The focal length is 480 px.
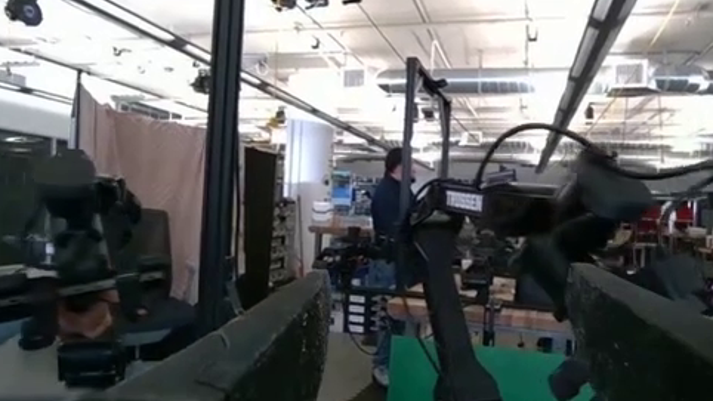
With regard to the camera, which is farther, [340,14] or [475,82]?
[475,82]

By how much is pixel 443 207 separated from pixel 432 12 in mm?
3786

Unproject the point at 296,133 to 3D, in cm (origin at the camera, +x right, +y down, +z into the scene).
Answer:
(-64.1, -73.0, 534.3)

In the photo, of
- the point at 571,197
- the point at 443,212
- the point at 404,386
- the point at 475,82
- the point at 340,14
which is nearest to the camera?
the point at 571,197

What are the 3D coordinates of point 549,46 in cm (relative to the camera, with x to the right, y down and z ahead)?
(179.4, -142.8, 430.8)

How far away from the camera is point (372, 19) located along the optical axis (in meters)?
4.262

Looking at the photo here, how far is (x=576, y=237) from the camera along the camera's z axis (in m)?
0.401

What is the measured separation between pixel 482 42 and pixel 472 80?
1.547ft

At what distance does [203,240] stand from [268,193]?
12.360 ft

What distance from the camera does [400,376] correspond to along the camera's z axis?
1907 mm

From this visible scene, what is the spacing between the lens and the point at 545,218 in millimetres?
434

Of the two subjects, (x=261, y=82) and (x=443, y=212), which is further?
(x=261, y=82)

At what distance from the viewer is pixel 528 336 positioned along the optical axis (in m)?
1.783

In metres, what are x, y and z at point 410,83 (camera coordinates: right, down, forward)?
(0.238, -0.504, 2.062)

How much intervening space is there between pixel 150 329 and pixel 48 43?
10.926 feet

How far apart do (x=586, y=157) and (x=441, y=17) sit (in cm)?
402.9

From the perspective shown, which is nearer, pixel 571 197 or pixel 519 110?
pixel 571 197

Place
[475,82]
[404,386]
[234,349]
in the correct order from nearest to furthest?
1. [234,349]
2. [404,386]
3. [475,82]

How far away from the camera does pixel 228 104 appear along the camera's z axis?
0.706 m

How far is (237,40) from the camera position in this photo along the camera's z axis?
2.318 ft

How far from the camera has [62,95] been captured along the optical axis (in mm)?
4949

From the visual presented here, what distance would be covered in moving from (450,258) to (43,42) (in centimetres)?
527.1

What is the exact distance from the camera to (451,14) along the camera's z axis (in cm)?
401.5
